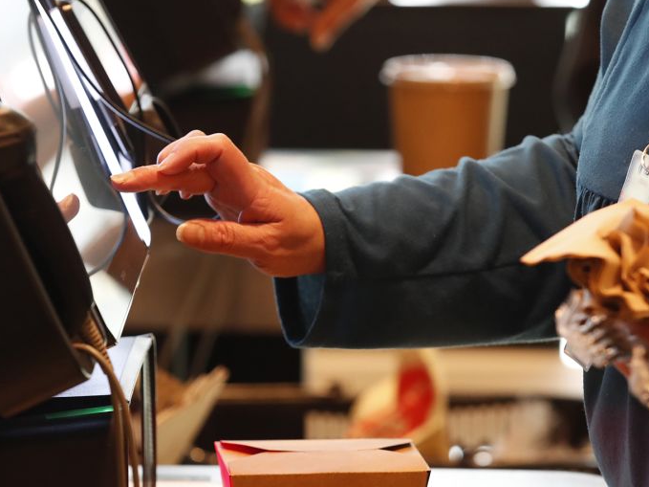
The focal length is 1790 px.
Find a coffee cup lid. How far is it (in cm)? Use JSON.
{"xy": [447, 69], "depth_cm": 124.3}
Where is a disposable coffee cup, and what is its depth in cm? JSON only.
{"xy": [446, 107], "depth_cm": 116.6}
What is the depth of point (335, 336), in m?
0.684
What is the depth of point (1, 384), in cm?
54.4
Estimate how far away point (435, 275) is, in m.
0.677
